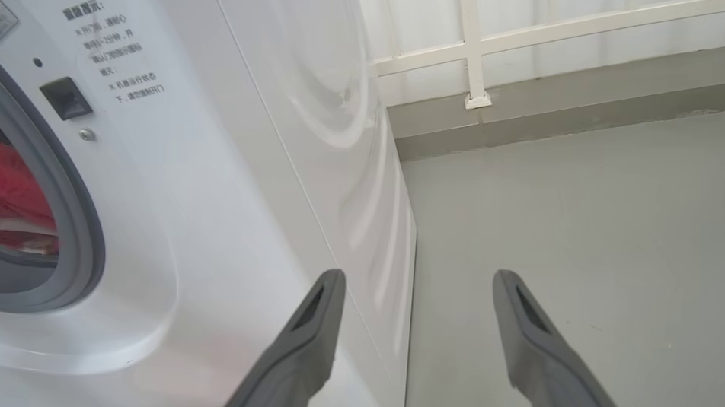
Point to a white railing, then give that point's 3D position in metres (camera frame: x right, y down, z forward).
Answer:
(605, 19), at (0.620, -0.475, 0.892)

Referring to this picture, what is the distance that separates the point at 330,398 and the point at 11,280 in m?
0.342

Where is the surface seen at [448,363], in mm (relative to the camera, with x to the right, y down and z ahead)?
(126, 235, 524)

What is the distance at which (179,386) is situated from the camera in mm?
399

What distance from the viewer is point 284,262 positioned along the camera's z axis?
269 mm

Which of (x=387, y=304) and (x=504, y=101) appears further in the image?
(x=504, y=101)

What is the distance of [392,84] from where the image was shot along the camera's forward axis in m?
1.135

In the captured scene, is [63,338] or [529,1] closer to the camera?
[63,338]

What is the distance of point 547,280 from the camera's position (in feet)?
1.929

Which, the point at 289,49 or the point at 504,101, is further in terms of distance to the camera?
the point at 504,101

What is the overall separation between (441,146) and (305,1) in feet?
2.365

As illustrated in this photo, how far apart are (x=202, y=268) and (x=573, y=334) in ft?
1.608

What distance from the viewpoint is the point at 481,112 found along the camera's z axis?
101.8 cm

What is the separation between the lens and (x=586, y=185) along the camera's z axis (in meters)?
0.750

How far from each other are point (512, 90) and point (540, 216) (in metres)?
0.531

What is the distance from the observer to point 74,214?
29.7cm

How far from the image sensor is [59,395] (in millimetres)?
458

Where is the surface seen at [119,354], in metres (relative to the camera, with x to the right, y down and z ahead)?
(-0.250, 0.156, 0.400)
